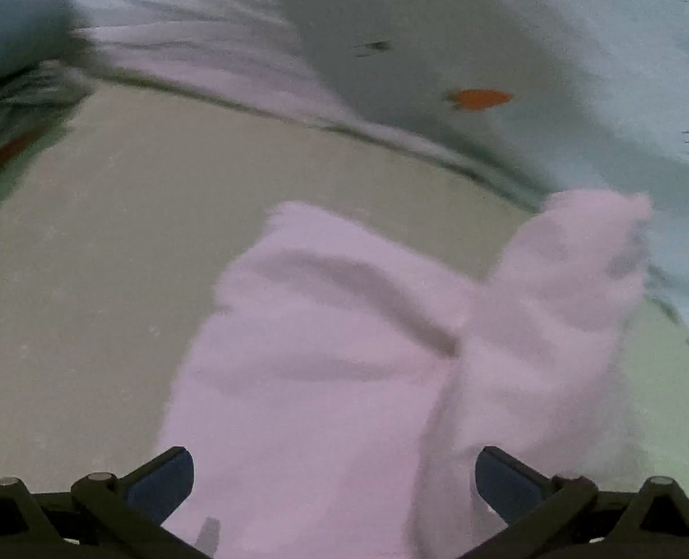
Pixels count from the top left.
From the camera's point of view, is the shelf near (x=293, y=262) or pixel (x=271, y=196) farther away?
Shelf not found.

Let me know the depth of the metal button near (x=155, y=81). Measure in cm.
Not visible.

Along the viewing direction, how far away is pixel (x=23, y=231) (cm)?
25.9 cm.

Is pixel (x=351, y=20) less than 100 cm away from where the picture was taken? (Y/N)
Y.

